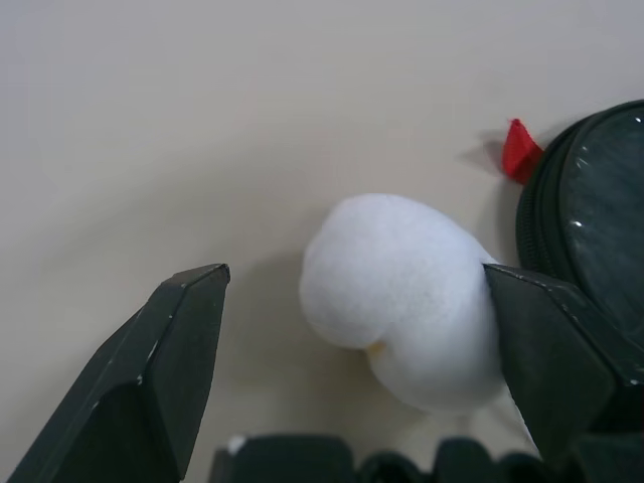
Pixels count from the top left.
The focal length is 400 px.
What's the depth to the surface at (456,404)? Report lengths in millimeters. 91 mm
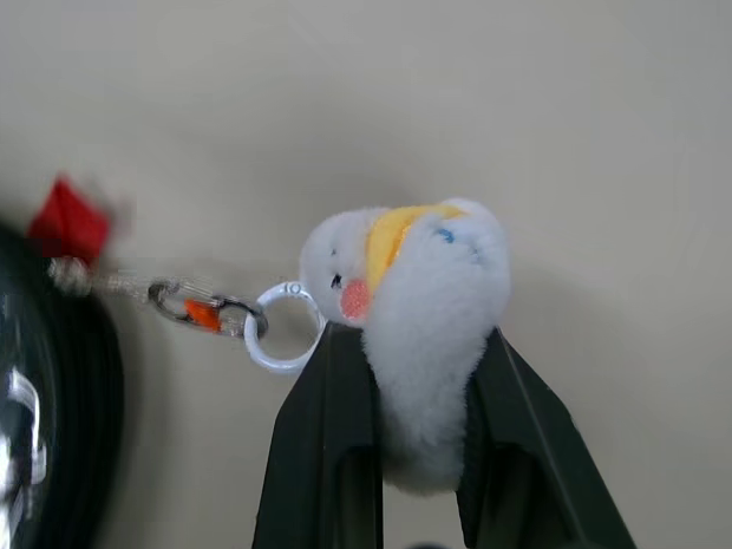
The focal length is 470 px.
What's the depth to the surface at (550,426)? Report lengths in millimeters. 61 mm
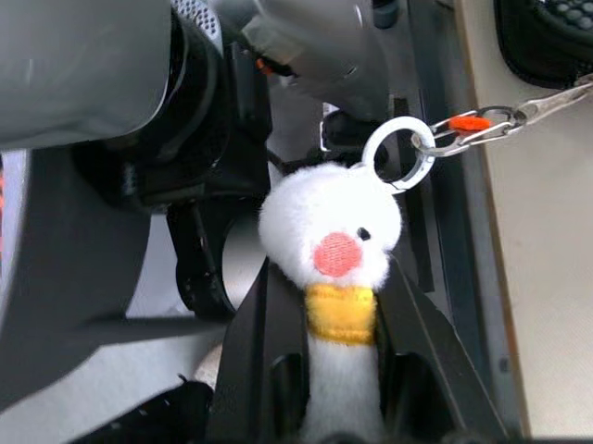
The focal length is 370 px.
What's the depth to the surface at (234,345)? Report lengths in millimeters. 67 mm
